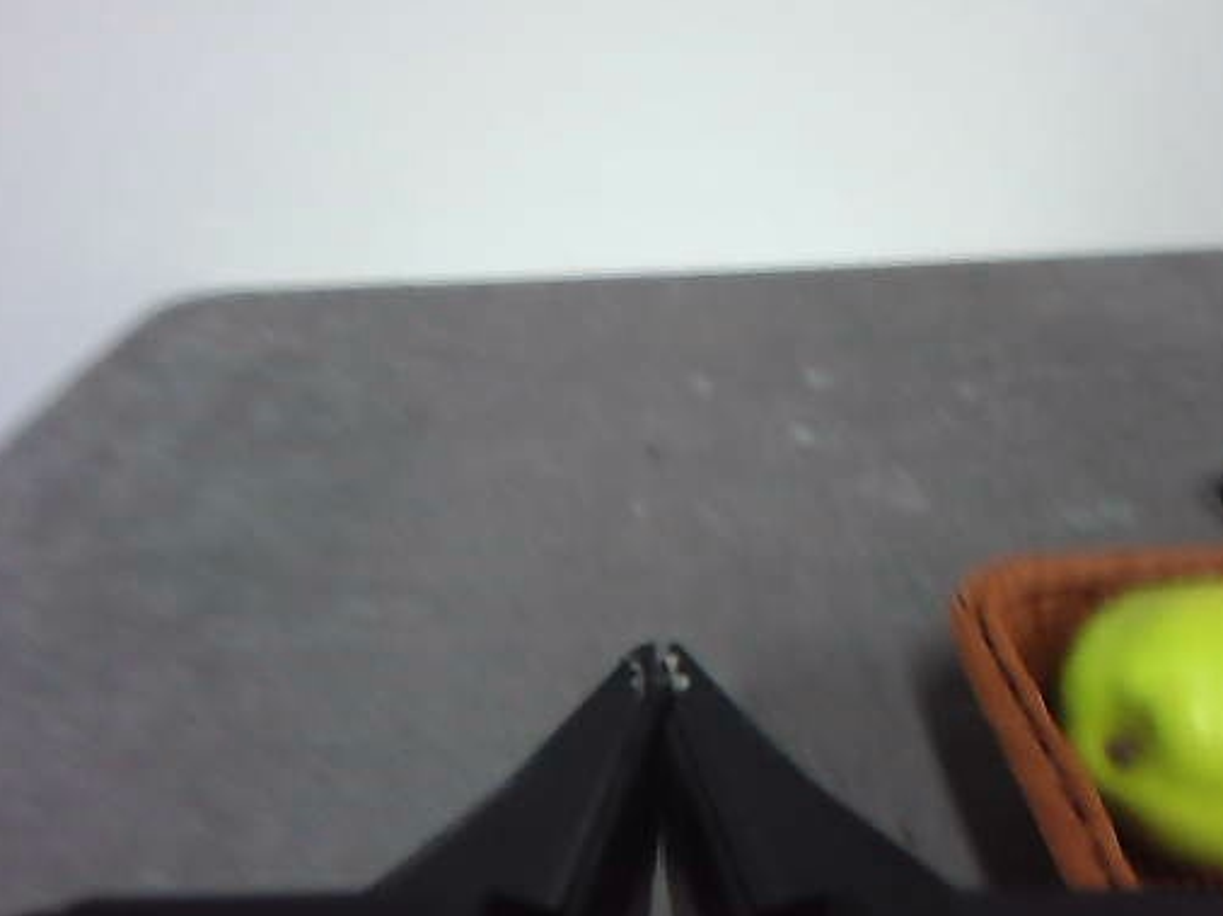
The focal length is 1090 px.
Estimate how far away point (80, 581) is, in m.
0.467
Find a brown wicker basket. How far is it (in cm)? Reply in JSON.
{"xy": [1004, 656], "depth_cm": 29.8}
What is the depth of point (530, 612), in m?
0.434
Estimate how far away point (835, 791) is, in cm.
34.6
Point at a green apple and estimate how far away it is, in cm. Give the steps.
Pixel: (1216, 721)
Edge pixels: (1216, 576), (1216, 868)
Size in the image = 868 - 576 = 292 px
Real size ~ 7.4 cm
Depth = focal length * real size / size in the image = 1090 * 7.4 / 292 = 27.6 cm
